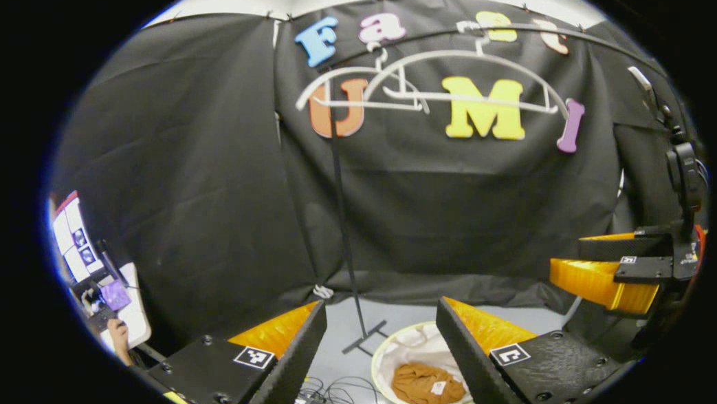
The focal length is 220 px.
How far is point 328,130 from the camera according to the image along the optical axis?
0.950 m

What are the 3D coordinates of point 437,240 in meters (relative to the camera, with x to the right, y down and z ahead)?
(0.357, 0.199, 0.954)

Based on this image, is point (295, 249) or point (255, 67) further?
point (295, 249)

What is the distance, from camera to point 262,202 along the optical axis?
962 millimetres

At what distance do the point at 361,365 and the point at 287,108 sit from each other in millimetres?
1451

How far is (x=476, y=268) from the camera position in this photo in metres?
0.952

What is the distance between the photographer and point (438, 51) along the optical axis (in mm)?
660

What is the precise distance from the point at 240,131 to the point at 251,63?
40.2 cm

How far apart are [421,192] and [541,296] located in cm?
95.9

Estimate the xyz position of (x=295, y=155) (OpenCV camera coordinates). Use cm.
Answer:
(-31.9, -26.3, 105.6)

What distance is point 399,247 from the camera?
103.8 cm

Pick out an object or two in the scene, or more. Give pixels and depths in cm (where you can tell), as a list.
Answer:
- floor (355, 322)
- brown clothes (426, 384)
- screen (73, 239)
- black rack (344, 232): 67.0 cm
- laundry hamper (383, 363)

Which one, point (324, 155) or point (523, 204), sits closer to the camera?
point (523, 204)

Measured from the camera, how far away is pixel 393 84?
77.8cm

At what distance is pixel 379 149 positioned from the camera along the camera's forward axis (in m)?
0.892

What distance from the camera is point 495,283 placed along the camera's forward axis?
3.036ft

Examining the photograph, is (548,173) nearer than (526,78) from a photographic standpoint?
No

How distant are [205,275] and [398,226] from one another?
936mm
